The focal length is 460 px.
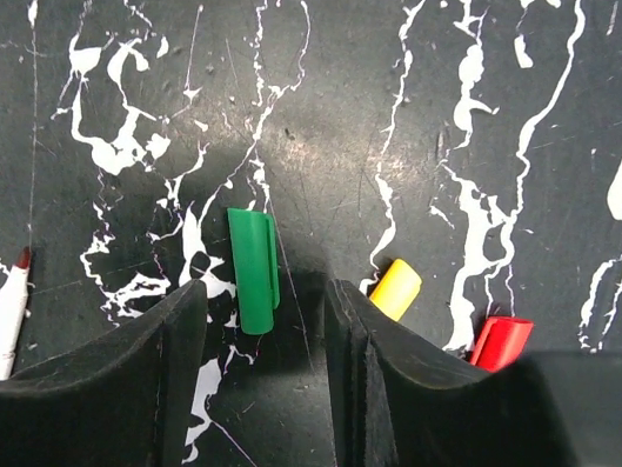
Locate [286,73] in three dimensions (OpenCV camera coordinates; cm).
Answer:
(-0.8, -5.2, 15.1)

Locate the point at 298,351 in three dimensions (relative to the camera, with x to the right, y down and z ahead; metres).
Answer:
(-0.005, 0.042, 0.164)

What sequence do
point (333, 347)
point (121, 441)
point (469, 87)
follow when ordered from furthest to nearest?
point (469, 87), point (333, 347), point (121, 441)

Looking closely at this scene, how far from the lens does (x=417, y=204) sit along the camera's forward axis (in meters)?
0.165

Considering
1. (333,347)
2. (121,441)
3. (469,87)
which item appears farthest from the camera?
(469,87)

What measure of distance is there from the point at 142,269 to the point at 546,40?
0.160 m

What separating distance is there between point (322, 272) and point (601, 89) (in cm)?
12.1

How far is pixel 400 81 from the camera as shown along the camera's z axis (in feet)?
0.519

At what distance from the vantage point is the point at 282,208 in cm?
15.7

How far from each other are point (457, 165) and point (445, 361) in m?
0.101

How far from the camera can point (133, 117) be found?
14.5 centimetres

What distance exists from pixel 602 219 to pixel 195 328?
0.506ft

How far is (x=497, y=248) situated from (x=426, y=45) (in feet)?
0.251

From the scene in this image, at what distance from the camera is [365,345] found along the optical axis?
0.091 m

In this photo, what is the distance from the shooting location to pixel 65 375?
0.226ft

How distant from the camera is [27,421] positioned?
45 millimetres

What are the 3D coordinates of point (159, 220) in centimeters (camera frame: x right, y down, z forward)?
(-5.0, -0.4, 15.0)

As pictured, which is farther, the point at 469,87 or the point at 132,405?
the point at 469,87

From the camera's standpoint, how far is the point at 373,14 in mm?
154

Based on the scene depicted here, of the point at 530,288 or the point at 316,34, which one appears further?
the point at 530,288

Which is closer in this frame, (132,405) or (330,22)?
(132,405)

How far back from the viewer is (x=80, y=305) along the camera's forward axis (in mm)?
149

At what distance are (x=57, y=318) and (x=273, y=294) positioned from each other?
7.2 cm
